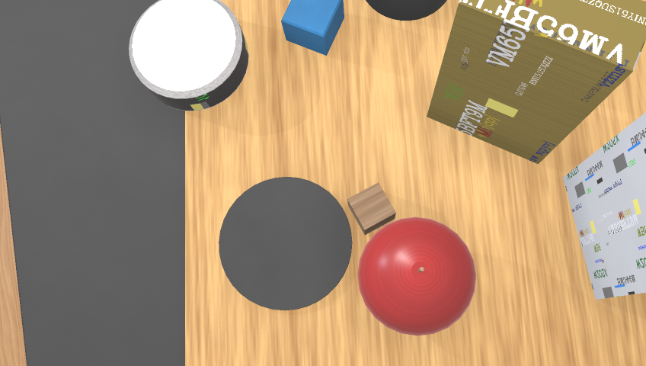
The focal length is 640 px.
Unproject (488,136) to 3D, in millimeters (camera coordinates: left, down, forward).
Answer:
(-119, -34, 458)

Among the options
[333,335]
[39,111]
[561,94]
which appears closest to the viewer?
[561,94]

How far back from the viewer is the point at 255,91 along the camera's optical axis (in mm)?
494

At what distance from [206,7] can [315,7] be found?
8.1 cm

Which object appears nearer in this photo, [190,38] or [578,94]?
[578,94]

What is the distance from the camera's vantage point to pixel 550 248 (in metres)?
0.452

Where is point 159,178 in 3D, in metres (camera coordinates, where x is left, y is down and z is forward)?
(0.124, -0.004, 0.485)

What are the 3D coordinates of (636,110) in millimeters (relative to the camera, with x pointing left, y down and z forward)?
(-231, -53, 470)

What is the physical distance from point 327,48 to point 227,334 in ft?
0.737

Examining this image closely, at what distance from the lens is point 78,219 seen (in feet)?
1.581

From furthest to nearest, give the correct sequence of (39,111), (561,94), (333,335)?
(39,111)
(333,335)
(561,94)

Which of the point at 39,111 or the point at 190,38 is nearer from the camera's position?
the point at 190,38

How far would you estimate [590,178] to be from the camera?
0.413 meters

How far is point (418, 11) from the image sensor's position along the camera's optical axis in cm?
48.5

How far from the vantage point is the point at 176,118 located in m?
0.495

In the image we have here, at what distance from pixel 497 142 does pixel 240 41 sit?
0.658ft

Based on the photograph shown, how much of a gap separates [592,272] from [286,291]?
0.212 meters

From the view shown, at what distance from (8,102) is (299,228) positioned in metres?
0.255

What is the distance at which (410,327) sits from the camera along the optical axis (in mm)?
395

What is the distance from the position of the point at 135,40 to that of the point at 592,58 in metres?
0.317

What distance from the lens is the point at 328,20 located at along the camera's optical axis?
0.465 metres

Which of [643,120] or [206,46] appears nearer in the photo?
[643,120]

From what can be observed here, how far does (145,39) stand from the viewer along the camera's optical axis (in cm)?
47.1
